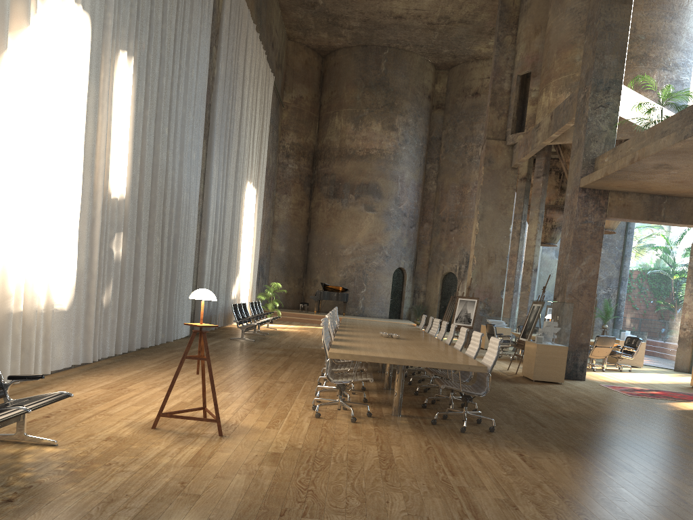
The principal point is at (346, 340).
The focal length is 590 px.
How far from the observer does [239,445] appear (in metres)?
5.03

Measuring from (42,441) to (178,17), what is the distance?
344 inches

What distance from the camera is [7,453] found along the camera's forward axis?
4278 millimetres

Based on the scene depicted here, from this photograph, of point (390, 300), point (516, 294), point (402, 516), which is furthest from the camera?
point (390, 300)

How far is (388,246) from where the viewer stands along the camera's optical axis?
25.5 metres

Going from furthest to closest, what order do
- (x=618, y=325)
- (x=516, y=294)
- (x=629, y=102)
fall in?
(x=618, y=325) → (x=516, y=294) → (x=629, y=102)

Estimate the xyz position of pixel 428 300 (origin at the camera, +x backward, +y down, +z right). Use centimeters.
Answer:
(-2708, -183, 371)

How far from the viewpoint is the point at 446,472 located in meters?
4.82

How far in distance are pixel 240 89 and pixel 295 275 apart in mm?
11240

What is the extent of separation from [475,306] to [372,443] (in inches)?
490

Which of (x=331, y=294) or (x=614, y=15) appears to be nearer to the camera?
(x=614, y=15)

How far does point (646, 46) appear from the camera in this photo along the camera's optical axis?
14.2 metres

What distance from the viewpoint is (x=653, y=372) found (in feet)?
50.9

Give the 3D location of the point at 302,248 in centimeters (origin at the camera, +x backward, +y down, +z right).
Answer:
(-2670, -414, -199)

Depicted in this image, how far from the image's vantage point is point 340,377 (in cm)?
653

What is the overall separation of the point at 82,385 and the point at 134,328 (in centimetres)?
282

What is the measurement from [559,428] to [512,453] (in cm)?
166

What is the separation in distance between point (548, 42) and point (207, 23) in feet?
30.5

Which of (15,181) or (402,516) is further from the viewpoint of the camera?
(15,181)

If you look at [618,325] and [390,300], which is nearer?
[390,300]

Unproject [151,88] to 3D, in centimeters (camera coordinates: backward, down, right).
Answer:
(-957, -406, -313)

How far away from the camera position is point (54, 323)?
23.4ft

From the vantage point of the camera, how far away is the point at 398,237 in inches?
1012
